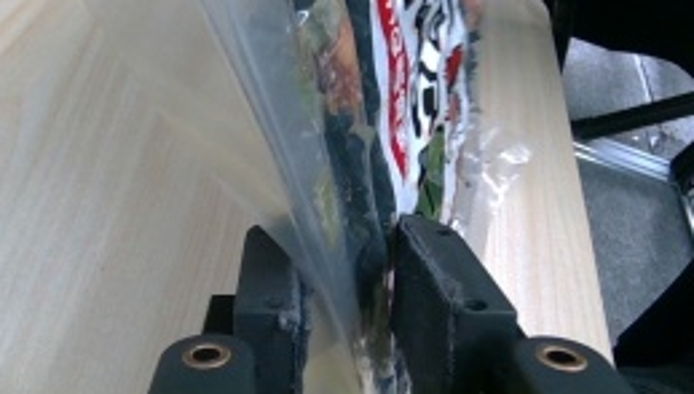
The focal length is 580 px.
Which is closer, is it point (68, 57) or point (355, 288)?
point (355, 288)

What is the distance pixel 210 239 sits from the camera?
0.194 m

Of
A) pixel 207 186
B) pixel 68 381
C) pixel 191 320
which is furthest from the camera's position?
pixel 207 186

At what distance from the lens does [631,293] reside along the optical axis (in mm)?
1184

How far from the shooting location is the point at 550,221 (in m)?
0.255

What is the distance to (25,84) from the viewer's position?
20.8 centimetres

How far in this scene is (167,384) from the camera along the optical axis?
62 mm

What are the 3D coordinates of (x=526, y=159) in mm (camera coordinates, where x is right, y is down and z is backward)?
(81, -17, -275)

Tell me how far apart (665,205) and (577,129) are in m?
0.259

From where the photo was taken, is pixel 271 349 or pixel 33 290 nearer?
pixel 271 349

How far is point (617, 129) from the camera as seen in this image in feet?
4.535

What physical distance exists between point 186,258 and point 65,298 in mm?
39

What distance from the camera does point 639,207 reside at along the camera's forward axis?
4.431 feet

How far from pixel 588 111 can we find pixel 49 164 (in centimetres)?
150.8

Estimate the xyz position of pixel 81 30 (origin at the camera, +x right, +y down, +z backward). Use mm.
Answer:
(-110, -69, -235)

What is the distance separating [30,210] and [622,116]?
1401mm

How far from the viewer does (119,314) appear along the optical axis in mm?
168

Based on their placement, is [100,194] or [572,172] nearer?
[100,194]

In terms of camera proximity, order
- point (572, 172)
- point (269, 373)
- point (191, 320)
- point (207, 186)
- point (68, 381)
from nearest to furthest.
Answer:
1. point (269, 373)
2. point (68, 381)
3. point (191, 320)
4. point (207, 186)
5. point (572, 172)

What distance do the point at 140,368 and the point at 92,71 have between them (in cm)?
12.4

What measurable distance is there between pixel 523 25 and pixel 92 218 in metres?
0.267

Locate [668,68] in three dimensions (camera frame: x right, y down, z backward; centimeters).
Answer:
(89.0, -35.6, -171.4)

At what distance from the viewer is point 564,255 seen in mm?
245
